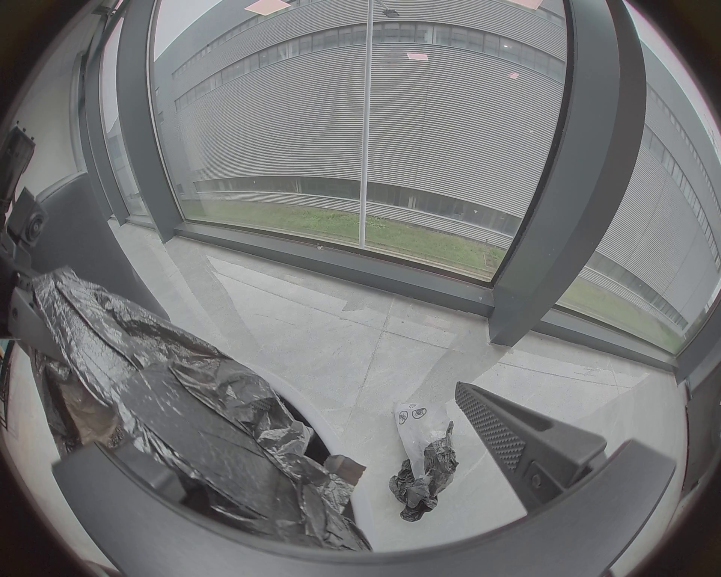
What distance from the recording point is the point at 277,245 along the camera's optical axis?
601 mm

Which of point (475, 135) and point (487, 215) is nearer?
point (475, 135)

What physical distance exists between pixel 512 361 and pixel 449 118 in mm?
545

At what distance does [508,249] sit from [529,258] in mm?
95

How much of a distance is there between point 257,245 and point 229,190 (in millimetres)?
250

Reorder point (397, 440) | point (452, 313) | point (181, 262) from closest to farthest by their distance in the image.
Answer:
point (397, 440), point (452, 313), point (181, 262)

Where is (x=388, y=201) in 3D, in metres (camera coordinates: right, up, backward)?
(0.070, 0.216, -0.453)

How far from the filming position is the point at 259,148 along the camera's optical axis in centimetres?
45.1

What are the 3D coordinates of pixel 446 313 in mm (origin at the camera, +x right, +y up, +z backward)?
(222, -61, -474)

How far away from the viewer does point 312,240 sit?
604mm

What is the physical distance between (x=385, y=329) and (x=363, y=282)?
15.3cm

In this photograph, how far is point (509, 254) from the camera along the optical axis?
0.406 meters

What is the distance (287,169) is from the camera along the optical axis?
477mm

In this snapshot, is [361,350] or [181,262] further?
[181,262]

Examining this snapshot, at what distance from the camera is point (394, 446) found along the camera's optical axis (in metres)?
0.272

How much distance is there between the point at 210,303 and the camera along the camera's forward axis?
1.567 ft

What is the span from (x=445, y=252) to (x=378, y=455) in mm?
475

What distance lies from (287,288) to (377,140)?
43.5 centimetres

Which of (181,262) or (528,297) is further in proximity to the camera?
(181,262)

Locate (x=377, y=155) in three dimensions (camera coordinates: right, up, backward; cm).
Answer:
(4.0, 30.2, -38.8)

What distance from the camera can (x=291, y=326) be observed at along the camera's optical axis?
1.451ft

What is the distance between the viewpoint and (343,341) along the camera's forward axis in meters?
0.419

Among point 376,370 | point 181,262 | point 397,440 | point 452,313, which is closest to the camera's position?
point 397,440
